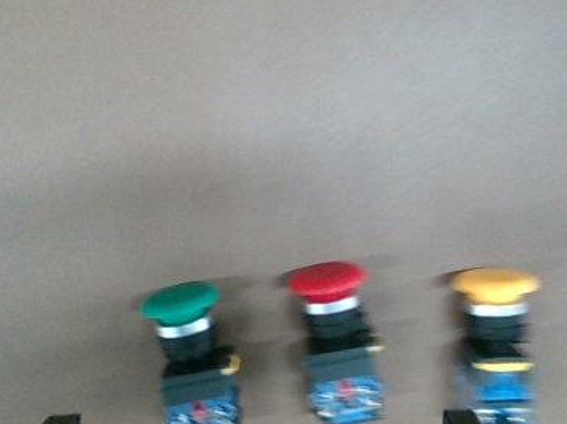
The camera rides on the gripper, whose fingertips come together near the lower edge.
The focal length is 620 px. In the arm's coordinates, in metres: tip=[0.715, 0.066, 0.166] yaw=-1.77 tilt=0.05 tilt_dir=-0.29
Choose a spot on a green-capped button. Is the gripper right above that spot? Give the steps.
Green-capped button: pixel (178, 304)
Going straight down, the gripper lands at: (278, 292)
Offset right in the image ≈ -0.048 m
Offset up in the image ≈ 0.001 m
Image right, in the arm's axes = (cos(yaw), sin(yaw)) = (cos(-1.77), sin(-1.77)) = (-0.198, -0.980)
Image up, in the arm's axes = (-sin(yaw), cos(yaw)) = (0.980, -0.198)
Move = offset right * image right + offset up * image up = -0.048 * (-0.198, -0.980) + 0.001 * (0.980, -0.198) = (0.010, 0.047) m
New position = tip + move = (0.715, 0.066) + (0.010, 0.047) = (0.725, 0.113) m
Distance to move = sqrt(0.010^2 + 0.047^2) = 0.048 m
Lined up (within 0.02 m)? 0.048 >= 0.02, so no
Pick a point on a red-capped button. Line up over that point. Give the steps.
Red-capped button: pixel (322, 283)
Going straight down, the gripper lands at: (278, 292)
Offset right in the image ≈ 0.023 m
Offset up in the image ≈ 0.010 m
Image right, in the arm's axes = (cos(yaw), sin(yaw)) = (cos(-1.77), sin(-1.77)) = (-0.198, -0.980)
Image up, in the arm's axes = (-sin(yaw), cos(yaw)) = (0.980, -0.198)
Move = offset right * image right + offset up * image up = 0.023 * (-0.198, -0.980) + 0.010 * (0.980, -0.198) = (0.005, -0.025) m
New position = tip + move = (0.715, 0.066) + (0.005, -0.025) = (0.720, 0.041) m
Distance to move = sqrt(0.005^2 + (-0.025)^2) = 0.025 m
Lined up already (within 0.02 m)? 0.025 >= 0.02, so no
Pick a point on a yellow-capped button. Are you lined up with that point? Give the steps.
Yellow-capped button: pixel (483, 285)
Going straight down, the gripper lands at: (278, 292)
Offset right in the image ≈ 0.103 m
Offset up in the image ≈ 0.006 m
Image right, in the arm's axes = (cos(yaw), sin(yaw)) = (cos(-1.77), sin(-1.77)) = (-0.198, -0.980)
Image up, in the arm's axes = (-sin(yaw), cos(yaw)) = (0.980, -0.198)
Move = offset right * image right + offset up * image up = 0.103 * (-0.198, -0.980) + 0.006 * (0.980, -0.198) = (-0.015, -0.102) m
New position = tip + move = (0.715, 0.066) + (-0.015, -0.102) = (0.700, -0.036) m
Distance to move = sqrt((-0.015)^2 + (-0.102)^2) = 0.103 m
Lined up (within 0.02 m)? 0.103 >= 0.02, so no
